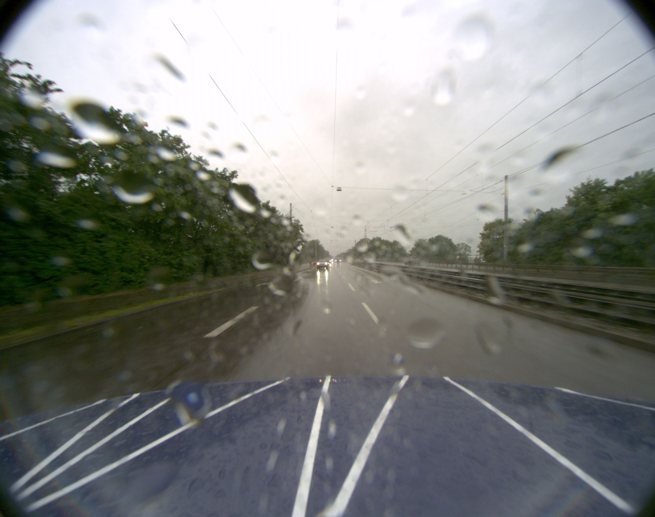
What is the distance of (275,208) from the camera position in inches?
1303

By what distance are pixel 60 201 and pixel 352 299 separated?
1278 centimetres

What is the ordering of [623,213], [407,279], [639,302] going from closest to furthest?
[639,302], [407,279], [623,213]

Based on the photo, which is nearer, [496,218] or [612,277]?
[612,277]

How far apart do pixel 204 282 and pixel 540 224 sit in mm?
34927

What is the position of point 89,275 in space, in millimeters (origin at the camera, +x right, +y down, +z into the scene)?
(-10073, 619, 9682)

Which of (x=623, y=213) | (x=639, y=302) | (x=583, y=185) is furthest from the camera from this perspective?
(x=583, y=185)

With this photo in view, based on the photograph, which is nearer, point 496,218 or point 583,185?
point 583,185

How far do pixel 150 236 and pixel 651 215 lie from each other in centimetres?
3995

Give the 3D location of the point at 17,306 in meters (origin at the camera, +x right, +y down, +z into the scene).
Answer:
(-10.63, 1.56, 7.84)

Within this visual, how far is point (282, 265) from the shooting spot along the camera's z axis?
3549 centimetres

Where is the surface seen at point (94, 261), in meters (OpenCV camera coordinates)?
(-9.98, 0.01, 9.82)

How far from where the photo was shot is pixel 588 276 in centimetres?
1728

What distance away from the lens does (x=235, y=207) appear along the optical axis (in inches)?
970

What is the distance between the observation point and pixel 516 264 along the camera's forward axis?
23.8 metres

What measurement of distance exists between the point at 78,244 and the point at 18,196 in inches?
116

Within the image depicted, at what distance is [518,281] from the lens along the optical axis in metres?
12.6

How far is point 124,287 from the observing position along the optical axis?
11.3m

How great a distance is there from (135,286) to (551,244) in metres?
35.9

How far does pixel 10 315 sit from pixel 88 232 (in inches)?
149

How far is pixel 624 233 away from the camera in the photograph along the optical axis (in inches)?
728

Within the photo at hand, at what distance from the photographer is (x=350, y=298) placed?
30.0ft

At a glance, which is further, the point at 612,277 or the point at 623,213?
the point at 623,213
